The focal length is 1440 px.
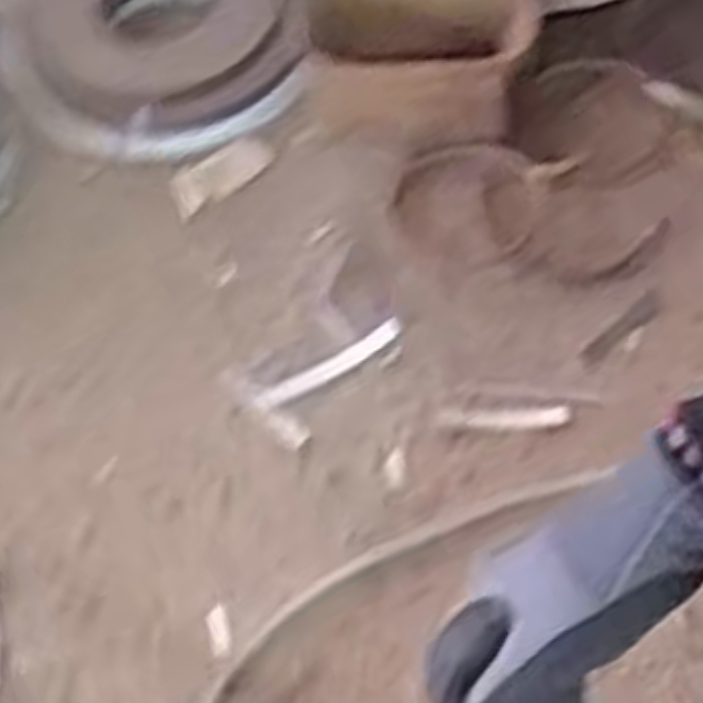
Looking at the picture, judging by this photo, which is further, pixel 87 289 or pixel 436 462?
pixel 87 289

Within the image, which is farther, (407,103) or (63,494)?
(407,103)

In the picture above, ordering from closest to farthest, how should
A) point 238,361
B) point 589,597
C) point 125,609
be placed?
1. point 589,597
2. point 125,609
3. point 238,361

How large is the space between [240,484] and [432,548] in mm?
233

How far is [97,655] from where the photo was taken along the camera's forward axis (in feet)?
5.15

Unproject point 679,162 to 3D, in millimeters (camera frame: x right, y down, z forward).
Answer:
(435, -250, 1868)

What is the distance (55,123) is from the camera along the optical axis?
1.94 meters

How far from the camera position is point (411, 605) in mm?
1589

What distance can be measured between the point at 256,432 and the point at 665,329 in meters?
0.51

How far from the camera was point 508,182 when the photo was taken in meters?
1.82

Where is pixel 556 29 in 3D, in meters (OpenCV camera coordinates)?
(0.272, -0.427, 1.862)

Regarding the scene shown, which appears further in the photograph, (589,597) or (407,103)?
(407,103)

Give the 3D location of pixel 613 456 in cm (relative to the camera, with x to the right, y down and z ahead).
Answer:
(30.3, 12.0, 166.4)

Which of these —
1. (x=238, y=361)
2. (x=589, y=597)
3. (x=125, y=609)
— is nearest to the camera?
(x=589, y=597)

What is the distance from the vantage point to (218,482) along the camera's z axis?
1.69 meters

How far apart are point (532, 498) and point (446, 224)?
0.38 metres

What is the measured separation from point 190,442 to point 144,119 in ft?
1.61

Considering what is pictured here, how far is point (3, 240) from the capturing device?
1.89 meters

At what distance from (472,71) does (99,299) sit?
0.56 m

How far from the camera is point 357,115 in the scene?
192.4cm

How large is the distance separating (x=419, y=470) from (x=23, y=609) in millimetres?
455

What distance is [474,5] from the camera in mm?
1847

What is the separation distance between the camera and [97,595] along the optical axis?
5.285 feet
